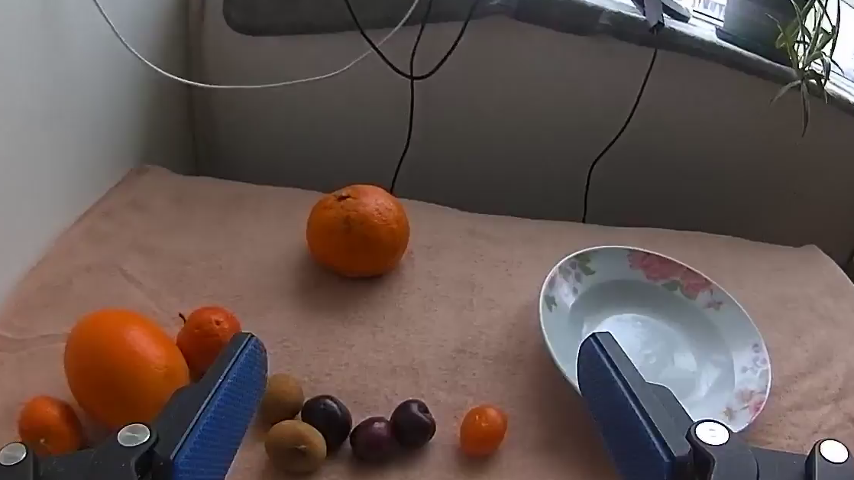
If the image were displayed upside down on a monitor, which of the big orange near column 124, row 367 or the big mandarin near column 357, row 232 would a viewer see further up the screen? The big orange
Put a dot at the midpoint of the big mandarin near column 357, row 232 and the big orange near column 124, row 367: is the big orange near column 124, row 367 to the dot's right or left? Left
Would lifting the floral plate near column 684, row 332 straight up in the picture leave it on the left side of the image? No
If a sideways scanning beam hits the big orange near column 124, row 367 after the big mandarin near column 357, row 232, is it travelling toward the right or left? Left
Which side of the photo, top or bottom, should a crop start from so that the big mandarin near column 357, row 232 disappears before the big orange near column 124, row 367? Top
